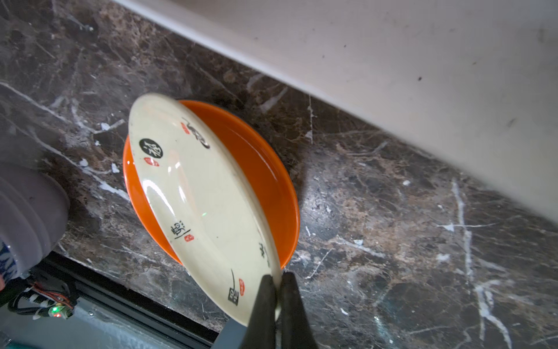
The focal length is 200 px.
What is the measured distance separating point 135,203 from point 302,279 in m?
0.166

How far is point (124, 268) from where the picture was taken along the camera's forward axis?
0.262 meters

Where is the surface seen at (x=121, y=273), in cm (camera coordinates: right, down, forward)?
(-21.7, 12.9, 26.9)

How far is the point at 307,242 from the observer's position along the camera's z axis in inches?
6.85

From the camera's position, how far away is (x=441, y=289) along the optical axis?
16.2 cm

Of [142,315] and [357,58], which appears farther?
[142,315]

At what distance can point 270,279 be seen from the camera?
0.087m

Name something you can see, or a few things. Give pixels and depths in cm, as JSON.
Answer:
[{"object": "tilted cream-yellow plate", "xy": [196, 192], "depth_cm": 14.0}]

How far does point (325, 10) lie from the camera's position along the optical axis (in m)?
0.107

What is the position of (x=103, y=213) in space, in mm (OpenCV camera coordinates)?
(-203, 44, 226)

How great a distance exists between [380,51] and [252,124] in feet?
0.290

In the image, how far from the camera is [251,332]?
0.062 m

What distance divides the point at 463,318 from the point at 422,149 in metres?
0.155

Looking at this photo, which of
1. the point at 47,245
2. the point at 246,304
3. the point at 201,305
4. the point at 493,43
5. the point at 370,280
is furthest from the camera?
the point at 201,305

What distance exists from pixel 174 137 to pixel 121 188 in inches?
5.27

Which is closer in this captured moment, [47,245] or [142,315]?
[47,245]

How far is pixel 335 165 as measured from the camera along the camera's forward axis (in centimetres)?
14.1

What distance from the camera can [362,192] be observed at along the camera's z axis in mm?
145
